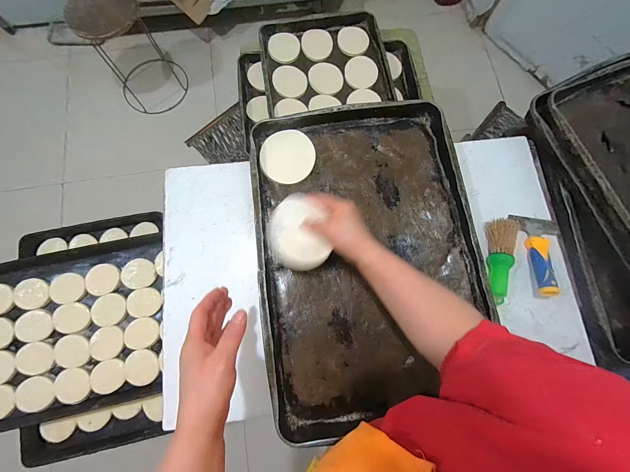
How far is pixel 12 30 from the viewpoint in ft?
4.878

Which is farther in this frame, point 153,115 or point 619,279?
point 153,115

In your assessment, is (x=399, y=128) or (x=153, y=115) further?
(x=153, y=115)

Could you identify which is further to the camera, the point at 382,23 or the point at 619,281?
the point at 382,23

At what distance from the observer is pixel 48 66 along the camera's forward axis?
63.21 inches

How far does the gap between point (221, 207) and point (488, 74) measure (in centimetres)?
147.6

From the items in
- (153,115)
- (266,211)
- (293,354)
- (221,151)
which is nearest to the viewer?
(293,354)

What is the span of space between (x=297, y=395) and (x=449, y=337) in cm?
28.4

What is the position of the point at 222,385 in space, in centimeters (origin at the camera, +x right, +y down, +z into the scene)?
(-9.4, 15.1, 28.4)

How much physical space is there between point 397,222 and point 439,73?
1.412 meters

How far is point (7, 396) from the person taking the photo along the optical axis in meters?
0.712

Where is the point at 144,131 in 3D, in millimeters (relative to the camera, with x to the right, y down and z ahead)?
(-926, -570, 1525)

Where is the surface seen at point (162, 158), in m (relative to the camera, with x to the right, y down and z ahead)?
(-0.818, -0.416, 1.502)

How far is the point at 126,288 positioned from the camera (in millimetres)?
766

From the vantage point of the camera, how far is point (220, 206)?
563mm

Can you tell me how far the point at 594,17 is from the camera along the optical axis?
981 millimetres

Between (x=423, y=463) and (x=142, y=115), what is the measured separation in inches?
69.92

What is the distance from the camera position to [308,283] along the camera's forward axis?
53.5cm

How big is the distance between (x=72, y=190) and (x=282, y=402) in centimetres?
154.7

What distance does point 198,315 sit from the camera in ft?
1.087

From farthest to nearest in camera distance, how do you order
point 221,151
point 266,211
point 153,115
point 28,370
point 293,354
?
point 153,115
point 221,151
point 28,370
point 266,211
point 293,354

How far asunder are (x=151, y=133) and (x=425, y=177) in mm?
1509

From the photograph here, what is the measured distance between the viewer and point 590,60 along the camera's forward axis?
40.10 inches
